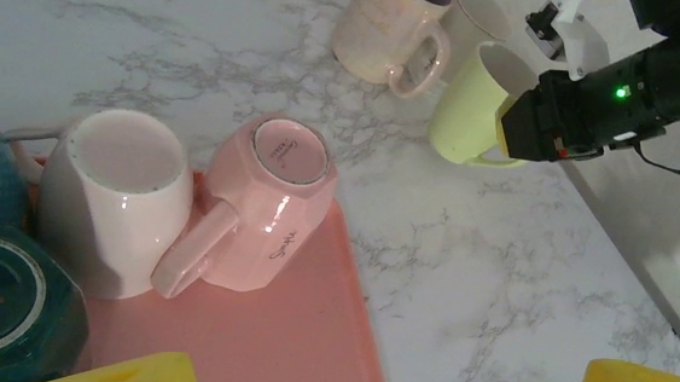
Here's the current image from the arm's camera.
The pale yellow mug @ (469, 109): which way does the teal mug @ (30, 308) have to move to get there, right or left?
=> right
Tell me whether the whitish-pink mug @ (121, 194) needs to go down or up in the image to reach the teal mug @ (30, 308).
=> down
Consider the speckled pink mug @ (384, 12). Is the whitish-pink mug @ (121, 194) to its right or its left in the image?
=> left
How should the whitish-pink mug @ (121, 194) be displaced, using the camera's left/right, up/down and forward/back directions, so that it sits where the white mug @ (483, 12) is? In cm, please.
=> right by 23.3 centimeters; up by 22.8 centimeters; forward by 30.6 centimeters
